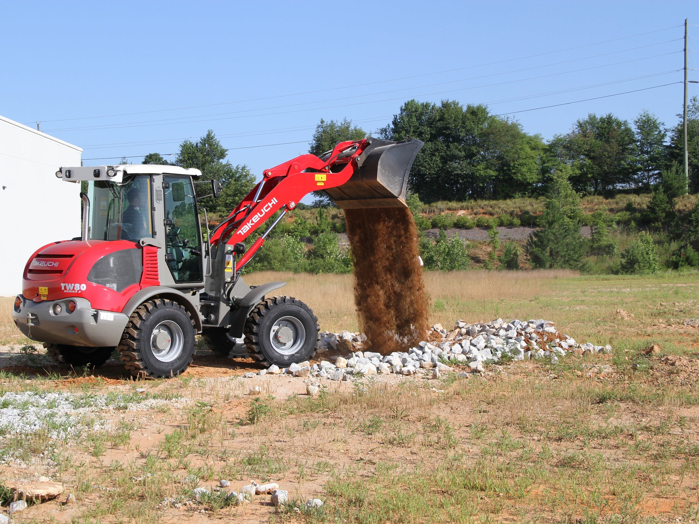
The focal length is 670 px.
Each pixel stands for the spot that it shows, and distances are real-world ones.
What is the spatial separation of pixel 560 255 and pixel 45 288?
29.5 metres

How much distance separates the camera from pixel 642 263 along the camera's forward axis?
33.4m

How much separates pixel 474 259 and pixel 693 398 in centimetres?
3567

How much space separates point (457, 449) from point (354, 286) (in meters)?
6.14

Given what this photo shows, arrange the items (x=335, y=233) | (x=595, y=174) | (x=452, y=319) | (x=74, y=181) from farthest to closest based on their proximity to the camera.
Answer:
(x=595, y=174), (x=335, y=233), (x=452, y=319), (x=74, y=181)

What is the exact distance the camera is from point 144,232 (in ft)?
29.2

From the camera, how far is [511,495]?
4683 mm

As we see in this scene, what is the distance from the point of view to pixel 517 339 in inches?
442

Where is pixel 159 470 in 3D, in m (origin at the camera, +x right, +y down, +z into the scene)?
(-1.45, 1.59, 5.12)

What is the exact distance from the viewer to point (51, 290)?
8.29m

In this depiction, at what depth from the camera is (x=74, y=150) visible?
93.5ft

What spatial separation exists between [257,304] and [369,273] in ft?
7.89

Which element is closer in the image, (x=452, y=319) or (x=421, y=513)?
(x=421, y=513)

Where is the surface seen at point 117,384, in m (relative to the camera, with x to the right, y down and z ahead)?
(-2.98, 1.57, 8.58)

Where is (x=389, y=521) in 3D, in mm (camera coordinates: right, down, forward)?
(252, 1631, 4237)

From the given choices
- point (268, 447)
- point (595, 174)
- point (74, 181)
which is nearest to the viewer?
point (268, 447)

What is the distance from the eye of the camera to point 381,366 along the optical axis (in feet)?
31.4

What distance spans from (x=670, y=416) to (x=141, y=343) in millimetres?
6078

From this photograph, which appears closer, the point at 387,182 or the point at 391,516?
the point at 391,516

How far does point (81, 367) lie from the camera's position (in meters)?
9.87

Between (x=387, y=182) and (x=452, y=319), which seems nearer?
(x=387, y=182)

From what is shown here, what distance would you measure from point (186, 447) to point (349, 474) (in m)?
1.61

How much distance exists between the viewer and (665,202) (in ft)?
140
